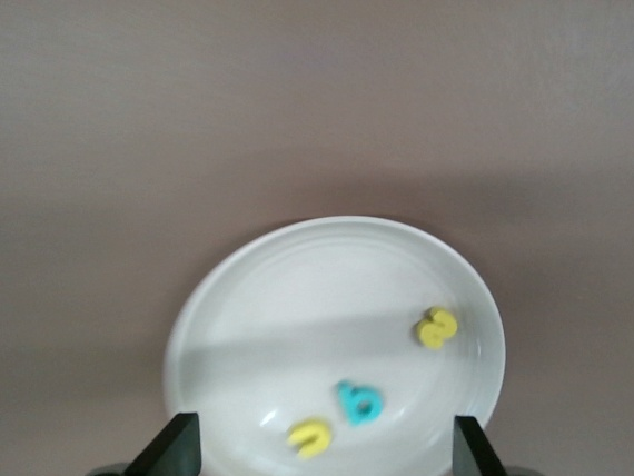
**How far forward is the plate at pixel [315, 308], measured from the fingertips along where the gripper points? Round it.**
10 cm

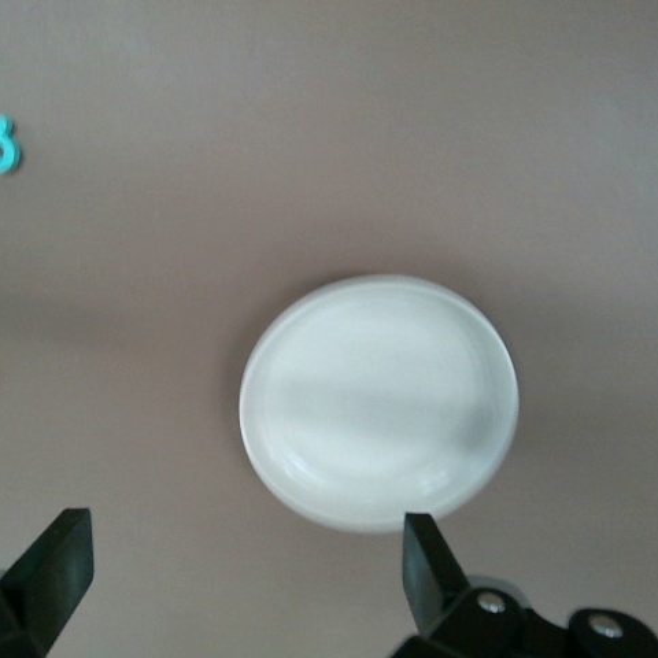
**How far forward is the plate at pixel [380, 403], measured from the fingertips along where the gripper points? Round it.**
23 cm

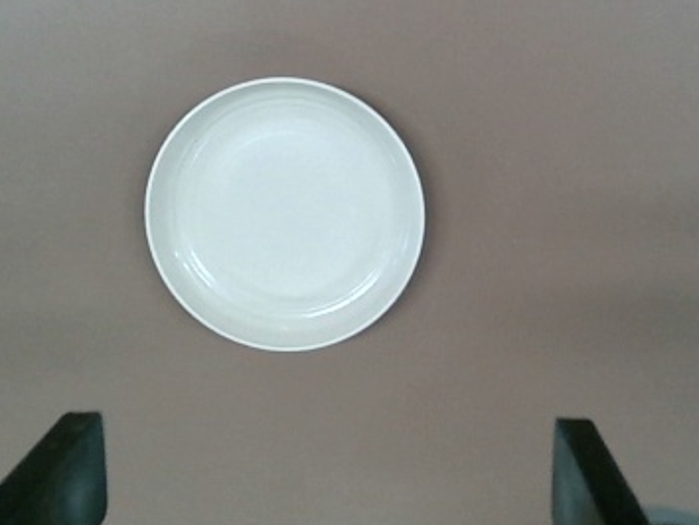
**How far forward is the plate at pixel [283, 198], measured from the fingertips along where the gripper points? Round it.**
40 cm

